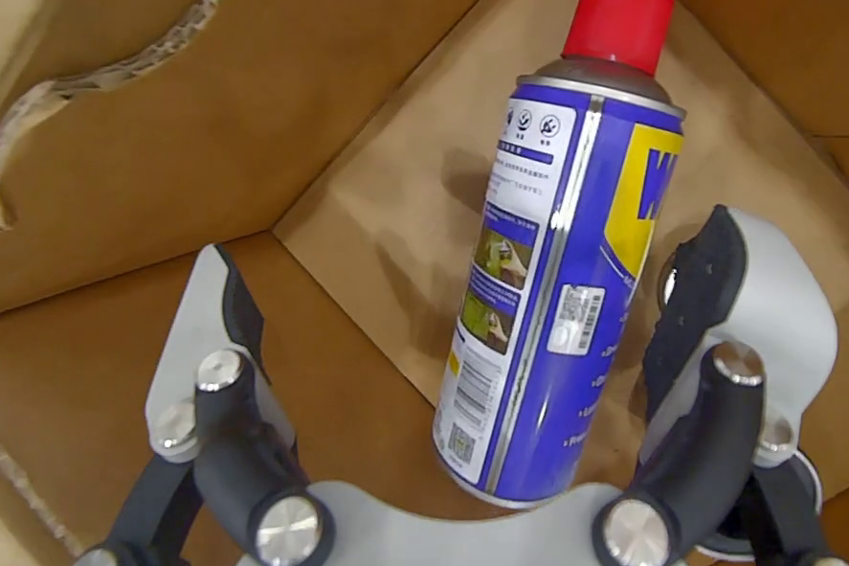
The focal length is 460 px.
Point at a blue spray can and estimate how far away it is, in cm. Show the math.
Position in the image: (555, 266)
Endpoints: (483, 221), (644, 263)
Apparent span = √((644 − 483)² + (263 − 221)²) = 166 px
Real span ≈ 5.8 cm
Depth = focal length × real span ÷ apparent span = 460 × 5.8 ÷ 166 = 16.1 cm
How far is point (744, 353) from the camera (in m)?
0.073
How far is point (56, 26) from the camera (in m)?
0.080
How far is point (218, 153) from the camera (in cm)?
14.9
